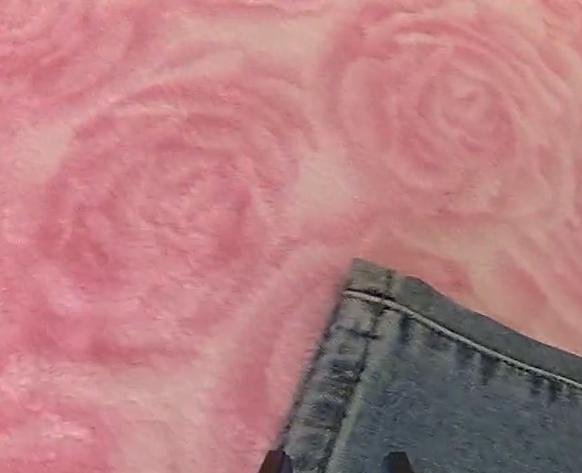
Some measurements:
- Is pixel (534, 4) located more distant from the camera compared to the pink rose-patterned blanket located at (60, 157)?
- Yes
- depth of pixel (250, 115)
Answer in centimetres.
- Approx. 24.7 centimetres
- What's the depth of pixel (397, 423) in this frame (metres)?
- Approx. 0.193 metres
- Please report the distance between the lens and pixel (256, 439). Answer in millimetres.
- Approx. 189 millimetres
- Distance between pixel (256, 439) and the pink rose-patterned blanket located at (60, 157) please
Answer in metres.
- Approx. 0.121 metres
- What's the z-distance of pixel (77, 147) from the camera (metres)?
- Approx. 0.222 metres
